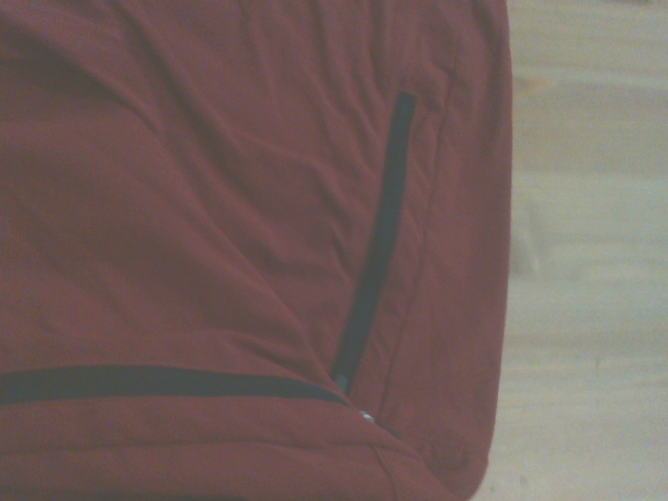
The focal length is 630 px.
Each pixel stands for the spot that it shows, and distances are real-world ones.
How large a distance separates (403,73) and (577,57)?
0.325 ft

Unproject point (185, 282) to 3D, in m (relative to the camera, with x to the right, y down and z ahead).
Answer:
(-0.055, 0.009, 0.237)

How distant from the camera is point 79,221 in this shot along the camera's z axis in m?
0.23

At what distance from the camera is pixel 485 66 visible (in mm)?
297

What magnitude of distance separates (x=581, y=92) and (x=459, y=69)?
6.9 centimetres

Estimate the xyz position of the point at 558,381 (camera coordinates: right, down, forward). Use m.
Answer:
(0.100, 0.054, 0.278)

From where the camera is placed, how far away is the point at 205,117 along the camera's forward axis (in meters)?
0.25

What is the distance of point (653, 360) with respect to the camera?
0.29 metres

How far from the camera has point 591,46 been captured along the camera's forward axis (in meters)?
0.32

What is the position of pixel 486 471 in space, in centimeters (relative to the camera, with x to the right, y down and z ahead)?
(6.4, 8.8, 26.3)

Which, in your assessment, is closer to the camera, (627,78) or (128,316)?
(128,316)

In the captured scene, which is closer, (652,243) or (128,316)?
(128,316)

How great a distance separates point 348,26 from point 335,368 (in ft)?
0.49

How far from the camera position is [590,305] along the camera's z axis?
29.1 cm

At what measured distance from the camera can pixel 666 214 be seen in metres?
0.31

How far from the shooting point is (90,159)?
235mm

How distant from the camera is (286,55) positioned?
268 millimetres

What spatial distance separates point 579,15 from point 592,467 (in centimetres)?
22.0

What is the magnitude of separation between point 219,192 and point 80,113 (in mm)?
59

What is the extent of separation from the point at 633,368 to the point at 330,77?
188 millimetres
